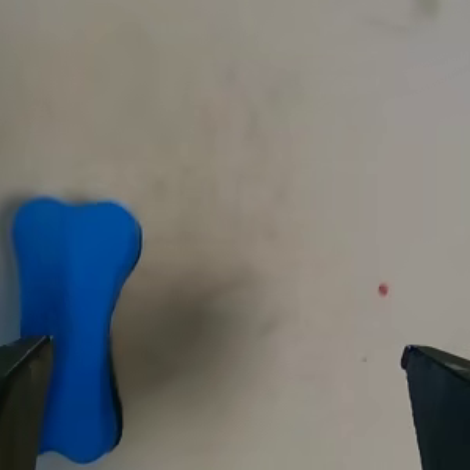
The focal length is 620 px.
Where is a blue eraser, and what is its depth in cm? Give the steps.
Position in the image: (77, 249)
Edge pixels: (76, 204), (76, 461)
Size in pixels = 461 − 204 = 257 px
Actual size ≈ 7.3 cm
Distance = focal length × actual size ÷ size in pixels = 620 × 7.3 ÷ 257 = 17.6 cm
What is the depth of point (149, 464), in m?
0.195
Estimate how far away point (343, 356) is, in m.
0.195
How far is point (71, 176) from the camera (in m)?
0.188
